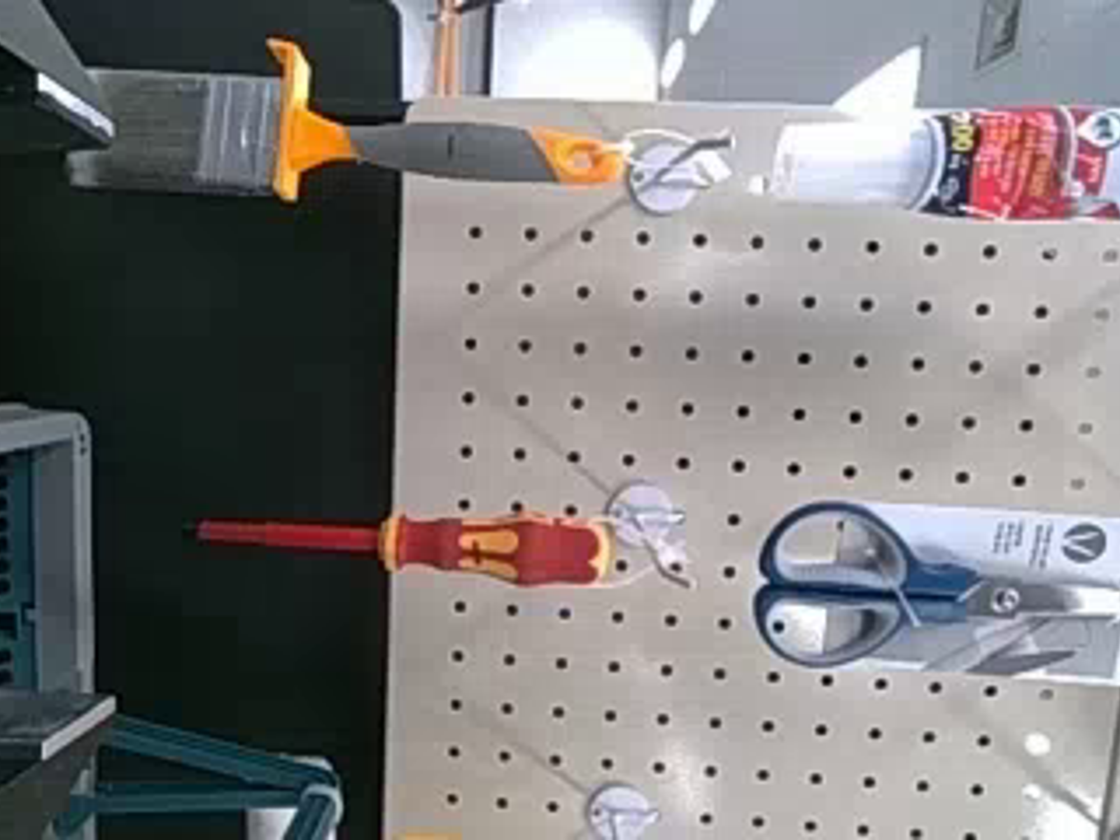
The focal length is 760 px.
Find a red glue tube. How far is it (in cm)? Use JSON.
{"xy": [1020, 166], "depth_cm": 28.8}
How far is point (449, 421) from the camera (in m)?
0.41
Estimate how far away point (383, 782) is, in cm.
44.8
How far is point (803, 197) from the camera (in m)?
0.30
